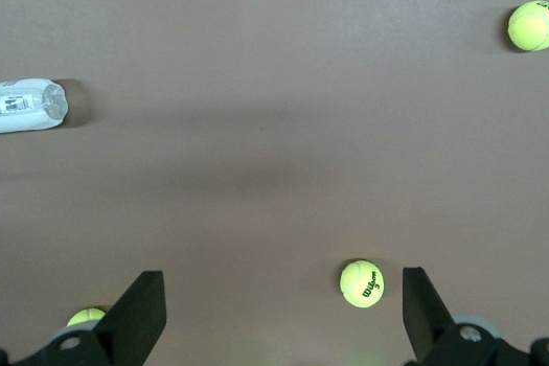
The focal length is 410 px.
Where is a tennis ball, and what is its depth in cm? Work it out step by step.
Position in the image: (536, 21)
Edge pixels: (528, 2), (543, 48)
Size in the image = √((543 - 528)² + (48 - 2)²) = 48 px
True size ≈ 6.5 cm
Distance from the camera = focal length · true size / size in the image = 410 · 6.5 / 48 = 55.5 cm
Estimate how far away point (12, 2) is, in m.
0.607
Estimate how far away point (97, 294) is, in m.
0.700
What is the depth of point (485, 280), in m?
0.667
